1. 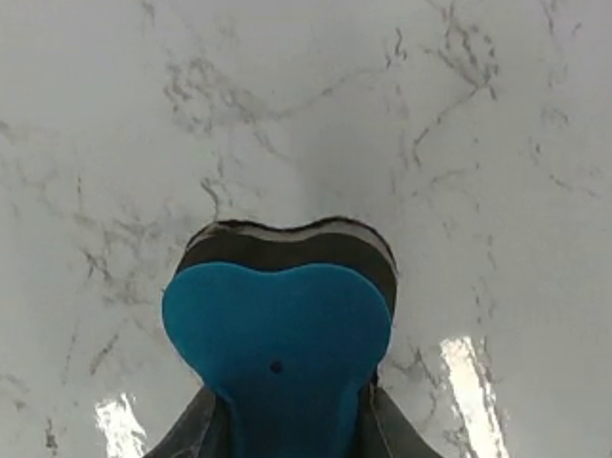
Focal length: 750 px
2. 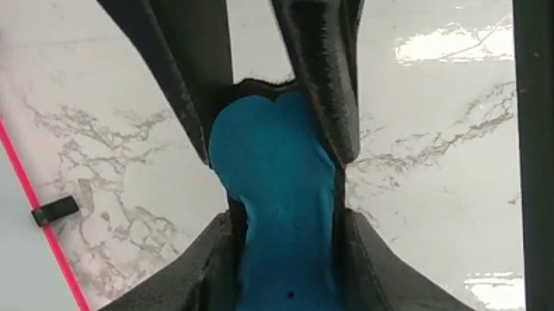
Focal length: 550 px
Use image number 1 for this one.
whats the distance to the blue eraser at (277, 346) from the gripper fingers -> About 30mm.
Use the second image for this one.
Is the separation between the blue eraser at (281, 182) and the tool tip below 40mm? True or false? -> True.
